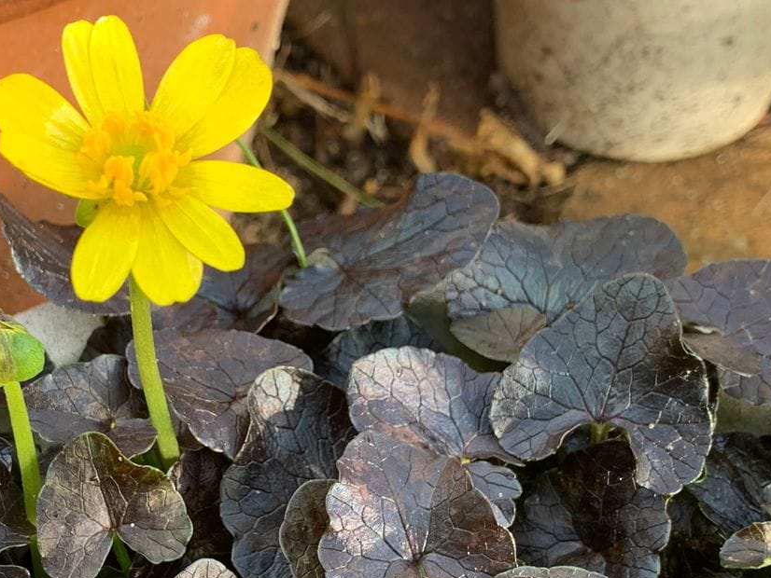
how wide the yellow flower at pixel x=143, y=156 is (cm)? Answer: 3.3 cm.
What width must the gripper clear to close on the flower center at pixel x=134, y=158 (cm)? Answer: 1.3 cm.
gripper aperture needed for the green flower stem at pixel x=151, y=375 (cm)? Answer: 0.2 cm.
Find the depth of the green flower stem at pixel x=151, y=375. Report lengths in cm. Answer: 20.7 cm.
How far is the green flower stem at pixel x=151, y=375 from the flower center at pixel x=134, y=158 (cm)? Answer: 2.8 cm.
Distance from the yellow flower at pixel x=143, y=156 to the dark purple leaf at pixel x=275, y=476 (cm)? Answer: 5.0 cm.
